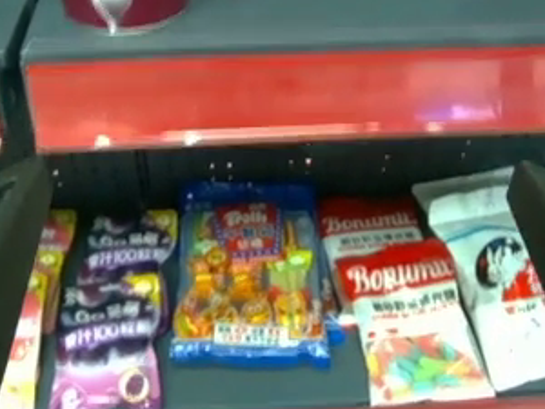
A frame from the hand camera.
Point (46, 400) appears at a camera distance of 22 inches.
Point (404, 206) lies at a distance from point (164, 344) of about 13 inches.
The distance from the camera to point (140, 379) is 22 inches.
